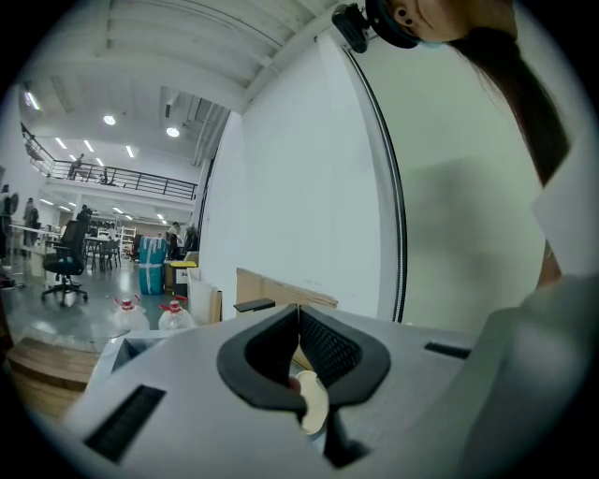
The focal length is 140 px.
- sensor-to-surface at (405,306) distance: 35.3cm
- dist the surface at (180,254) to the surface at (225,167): 350.1cm
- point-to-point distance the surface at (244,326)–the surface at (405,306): 49.4cm
